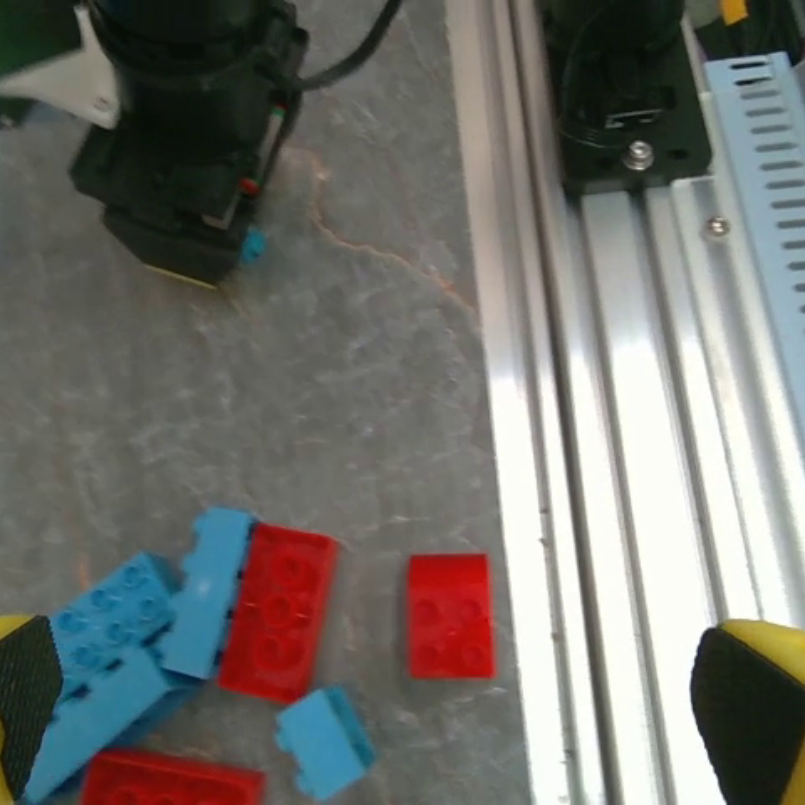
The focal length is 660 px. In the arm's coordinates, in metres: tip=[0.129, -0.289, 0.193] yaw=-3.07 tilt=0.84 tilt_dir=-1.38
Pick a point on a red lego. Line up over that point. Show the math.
Red lego: at (451, 633)
Going straight down, the gripper lands at: (440, 658)
Offset right in the picture: about 0.005 m
Offset up in the picture: about 0.009 m
Picture right, in the arm's axes = (cos(yaw), sin(yaw)) = (cos(-3.07), sin(-3.07)) = (-0.997, -0.072)
Picture up, in the arm's axes = (-sin(yaw), cos(yaw)) = (0.072, -0.997)
Move = offset right * picture right + offset up * picture up = 0.005 * (-0.997, -0.072) + 0.009 * (0.072, -0.997) = (-0.004, -0.009) m
New position = tip + move = (0.129, -0.289) + (-0.004, -0.009) = (0.125, -0.298) m
Distance to move = sqrt((-0.004)^2 + (-0.009)^2) = 0.010 m
Lined up to begin with (within 0.02 m)? 0.010 < 0.02, so yes
